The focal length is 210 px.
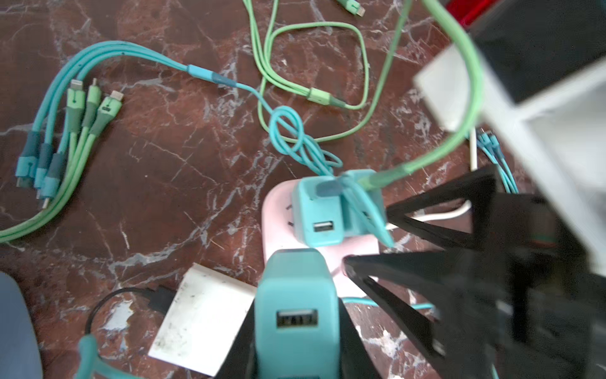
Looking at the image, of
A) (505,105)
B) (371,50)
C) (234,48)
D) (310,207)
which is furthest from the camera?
(371,50)

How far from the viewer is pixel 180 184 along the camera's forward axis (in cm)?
18.1

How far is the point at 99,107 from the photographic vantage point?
0.551 feet

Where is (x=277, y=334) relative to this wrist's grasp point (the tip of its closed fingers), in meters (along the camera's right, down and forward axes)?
(-0.007, -0.009, -0.029)

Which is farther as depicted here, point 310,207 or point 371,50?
point 371,50

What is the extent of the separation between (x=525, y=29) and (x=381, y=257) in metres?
0.10

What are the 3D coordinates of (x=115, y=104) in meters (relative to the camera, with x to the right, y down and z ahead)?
(-0.151, -0.064, 0.172)

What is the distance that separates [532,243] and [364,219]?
6.8cm

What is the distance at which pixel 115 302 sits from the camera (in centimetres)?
15.8

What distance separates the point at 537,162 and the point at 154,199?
0.742ft

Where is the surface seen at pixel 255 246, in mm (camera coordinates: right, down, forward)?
(-41, 48, 190)

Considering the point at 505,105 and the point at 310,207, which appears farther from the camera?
the point at 310,207

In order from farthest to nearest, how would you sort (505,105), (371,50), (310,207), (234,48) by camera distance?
(371,50)
(234,48)
(310,207)
(505,105)

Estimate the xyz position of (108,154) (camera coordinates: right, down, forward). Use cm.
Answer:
(-15.6, -2.6, 17.1)

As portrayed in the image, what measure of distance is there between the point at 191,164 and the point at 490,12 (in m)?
0.20

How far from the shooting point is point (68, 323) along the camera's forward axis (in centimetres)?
15.0

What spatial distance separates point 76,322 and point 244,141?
0.575 feet

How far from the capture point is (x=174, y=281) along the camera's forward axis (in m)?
0.17

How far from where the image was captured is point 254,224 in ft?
0.63

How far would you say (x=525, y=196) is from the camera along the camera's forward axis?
10.3 cm

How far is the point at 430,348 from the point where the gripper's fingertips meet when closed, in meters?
0.07

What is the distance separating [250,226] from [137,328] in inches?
4.22

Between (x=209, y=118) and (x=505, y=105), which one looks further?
(x=209, y=118)

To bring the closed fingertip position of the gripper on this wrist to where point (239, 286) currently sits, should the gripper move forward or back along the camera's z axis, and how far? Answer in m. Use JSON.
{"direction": "forward", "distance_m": 0.065}

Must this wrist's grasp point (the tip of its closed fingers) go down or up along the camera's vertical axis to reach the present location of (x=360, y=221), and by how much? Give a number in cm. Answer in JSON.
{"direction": "up", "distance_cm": 3.2}

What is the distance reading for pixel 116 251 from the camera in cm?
16.3

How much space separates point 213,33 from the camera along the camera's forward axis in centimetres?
20.9
